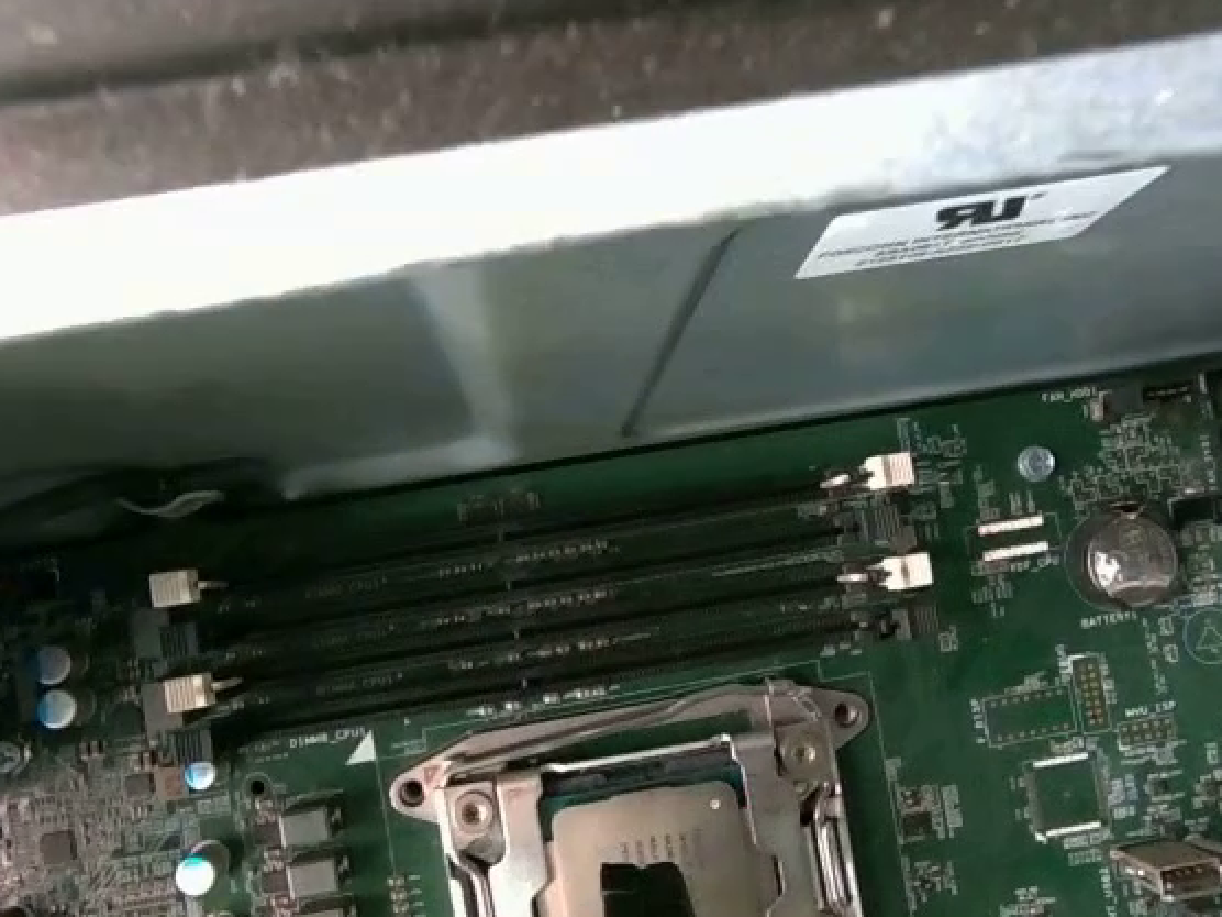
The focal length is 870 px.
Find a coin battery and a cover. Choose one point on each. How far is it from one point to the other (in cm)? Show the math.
Coin battery: at (1124, 557), depth ≈ 18.5 cm
Cover: at (482, 845), depth ≈ 17.8 cm
Difference across the image ≈ 14.9 cm
Depth difference = 18.5 - 17.8 = 0.7 cm
Distance = √(difference across the image² + depth difference²) = √(14.9² + 0.7²) = 14.9 cm
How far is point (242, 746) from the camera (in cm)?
18.2
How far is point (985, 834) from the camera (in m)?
0.187
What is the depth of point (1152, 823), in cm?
18.9
